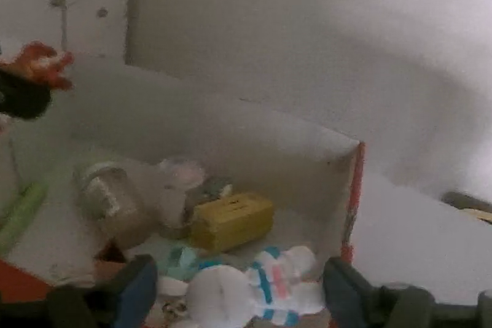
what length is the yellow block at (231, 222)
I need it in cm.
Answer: Roughly 7.7cm
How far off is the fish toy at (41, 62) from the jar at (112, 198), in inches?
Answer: Roughly 6.9in
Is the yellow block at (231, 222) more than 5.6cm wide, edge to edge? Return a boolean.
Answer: False
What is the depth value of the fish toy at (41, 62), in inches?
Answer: Roughly 7.6in
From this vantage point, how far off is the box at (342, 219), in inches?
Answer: Roughly 12.7in
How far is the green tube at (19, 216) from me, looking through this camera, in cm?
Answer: Roughly 35.6cm
